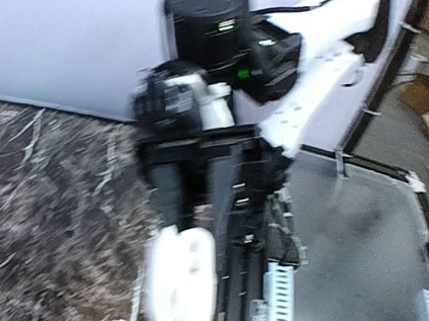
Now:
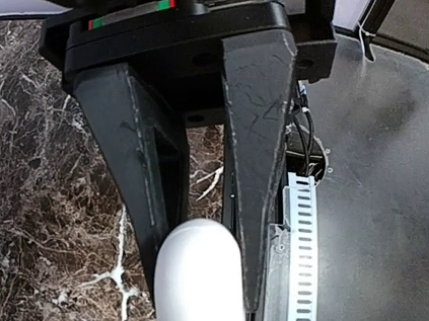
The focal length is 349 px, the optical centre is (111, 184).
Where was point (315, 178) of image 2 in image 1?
[292, 267]
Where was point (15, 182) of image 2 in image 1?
[51, 246]
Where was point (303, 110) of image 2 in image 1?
[285, 215]
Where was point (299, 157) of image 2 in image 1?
[280, 251]
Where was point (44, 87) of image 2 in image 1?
[80, 174]
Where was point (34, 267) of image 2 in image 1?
[61, 315]
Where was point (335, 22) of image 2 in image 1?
[318, 145]
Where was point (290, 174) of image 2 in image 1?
[271, 264]
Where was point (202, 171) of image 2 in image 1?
hidden
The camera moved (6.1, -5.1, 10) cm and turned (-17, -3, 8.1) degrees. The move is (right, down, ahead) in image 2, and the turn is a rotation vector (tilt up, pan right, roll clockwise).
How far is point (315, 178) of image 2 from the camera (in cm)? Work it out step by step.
In image 1: (292, 267)
Lens distortion: too large to triangulate
Depth by eye: about 40.6 cm
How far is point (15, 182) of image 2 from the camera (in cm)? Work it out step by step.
In image 1: (51, 246)
Lens distortion: small
Corrected for the turn = (51, 246) rotated by (17, 3, -8.1) degrees = (72, 148)
Shift in x = 72 - 15 = 57 px
Pixels from centre = 72 - 111 = -39 px
Depth = (focal length * move right - pixels from centre * move ahead) / shift = (349 * 6.1 - (-39) * 10) / 57 = (2128.9 - (-390)) / 57 = 2518.9 / 57 = 44.2 cm
